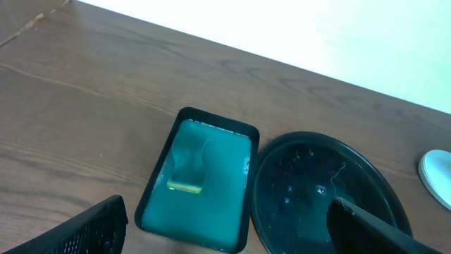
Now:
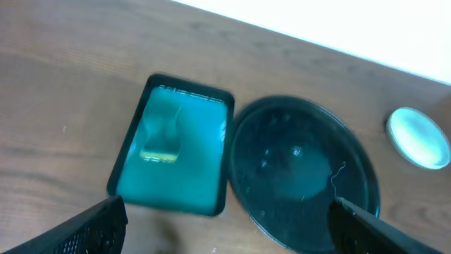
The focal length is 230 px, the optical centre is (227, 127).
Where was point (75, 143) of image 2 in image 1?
[108, 169]
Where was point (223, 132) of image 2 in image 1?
[247, 166]
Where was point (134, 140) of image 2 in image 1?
[162, 170]
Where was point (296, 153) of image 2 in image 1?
[320, 191]
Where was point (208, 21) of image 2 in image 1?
[237, 58]
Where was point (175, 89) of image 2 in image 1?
[202, 123]
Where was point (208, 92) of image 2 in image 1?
[234, 126]
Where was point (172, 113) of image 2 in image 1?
[199, 146]
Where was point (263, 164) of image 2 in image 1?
[286, 202]
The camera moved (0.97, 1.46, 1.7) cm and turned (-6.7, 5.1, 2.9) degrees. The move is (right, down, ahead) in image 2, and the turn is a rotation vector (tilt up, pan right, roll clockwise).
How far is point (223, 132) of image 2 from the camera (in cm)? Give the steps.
Match in image 1: (247, 166)
Lens distortion: small
Corrected for the turn = (247, 166) rotated by (6.7, -5.1, -2.9) degrees = (228, 138)
Parallax in y = 138 - 132 = 6 px, too small to triangulate
Estimated depth: about 49.2 cm
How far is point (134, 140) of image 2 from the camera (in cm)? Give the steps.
Match in image 1: (162, 170)
Lens distortion: small
Corrected for the turn = (162, 170) rotated by (6.7, -5.1, -2.9) degrees = (142, 147)
Parallax in x = 142 - 134 = 8 px, too small to triangulate
Estimated depth: about 42.8 cm
